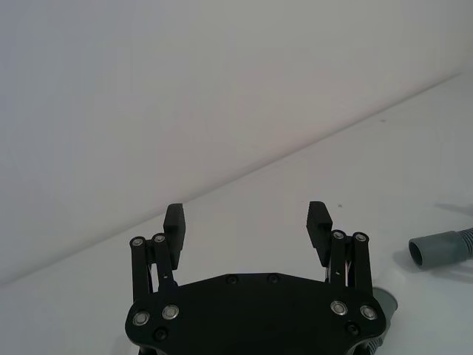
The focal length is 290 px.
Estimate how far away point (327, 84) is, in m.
0.47
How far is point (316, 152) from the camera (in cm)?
45.7
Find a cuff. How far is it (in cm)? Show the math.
Pixel: (436, 251)
Opposite edges: (436, 234), (442, 265)
Apparent span = sqrt((442 - 436)^2 + (265 - 234)^2) = 32 px
Real span ≈ 2.6 cm
Depth = focal length * real span / apparent span = 290 * 2.6 / 32 = 23.6 cm
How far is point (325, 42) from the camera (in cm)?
43.1
